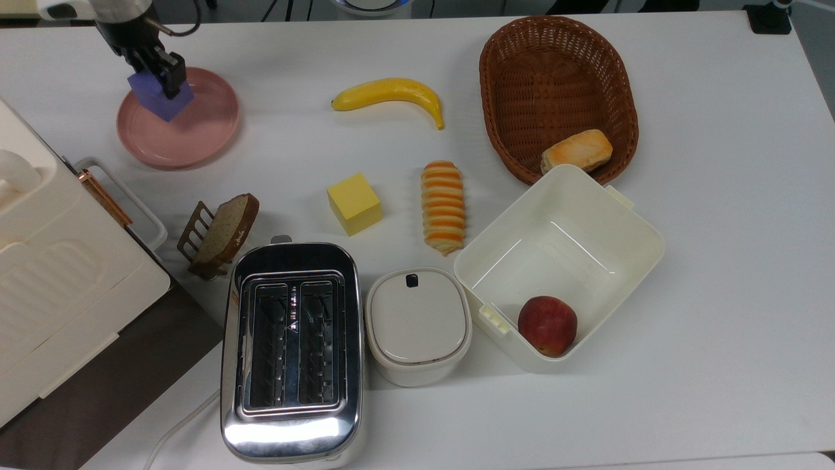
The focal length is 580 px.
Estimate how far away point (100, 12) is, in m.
0.694
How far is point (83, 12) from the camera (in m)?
0.693
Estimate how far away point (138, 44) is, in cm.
75.9
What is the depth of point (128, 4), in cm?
69.6
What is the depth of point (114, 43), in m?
0.755
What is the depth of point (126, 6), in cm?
69.5
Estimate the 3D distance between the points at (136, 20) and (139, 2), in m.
0.031
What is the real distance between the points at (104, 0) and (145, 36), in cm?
8.2
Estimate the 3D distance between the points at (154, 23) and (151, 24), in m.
0.009
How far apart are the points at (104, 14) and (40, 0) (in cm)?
7.0
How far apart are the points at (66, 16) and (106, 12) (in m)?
0.051
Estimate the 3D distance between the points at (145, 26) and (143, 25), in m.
0.004
